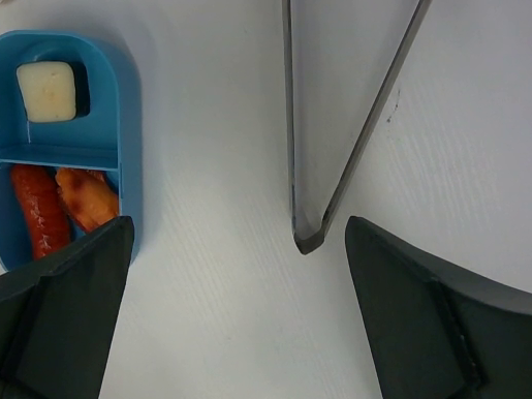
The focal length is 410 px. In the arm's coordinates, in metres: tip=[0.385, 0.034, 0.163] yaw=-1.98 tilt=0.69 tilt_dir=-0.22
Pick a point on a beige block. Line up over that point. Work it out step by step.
Beige block: pixel (45, 90)
Spot straight below the gripper: (272, 161)
Gap right in the image: about -0.155 m
Gap up in the image: about 0.053 m
Image right, in the arm's axes = (cos(yaw), sin(yaw)) = (cos(-1.98), sin(-1.98)) = (-0.398, -0.917)
Image up, in the arm's axes = (-sin(yaw), cos(yaw)) = (0.917, -0.398)
Move = gap right * image right + gap up * image up = -0.155 * (-0.398, -0.917) + 0.053 * (0.917, -0.398) = (0.110, 0.121) m
Target = tip + move = (0.385, 0.034) + (0.110, 0.121) = (0.495, 0.155) m
Length of the move = sqrt(0.110^2 + 0.121^2) = 0.164 m
Lined up already (within 0.02 m)? 0.164 >= 0.02, so no
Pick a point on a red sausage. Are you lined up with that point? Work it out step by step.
Red sausage: pixel (34, 209)
Spot straight below the gripper: (272, 161)
Gap right in the image: about -0.173 m
Gap up in the image: about -0.034 m
Image right, in the arm's axes = (cos(yaw), sin(yaw)) = (cos(-1.98), sin(-1.98)) = (-0.398, -0.917)
Image up, in the arm's axes = (-sin(yaw), cos(yaw)) = (0.917, -0.398)
Move = gap right * image right + gap up * image up = -0.173 * (-0.398, -0.917) + (-0.034) * (0.917, -0.398) = (0.038, 0.172) m
Target = tip + move = (0.385, 0.034) + (0.038, 0.172) = (0.423, 0.206) m
Length of the move = sqrt(0.038^2 + 0.172^2) = 0.176 m
Lined up (within 0.02 m)? 0.176 >= 0.02, so no
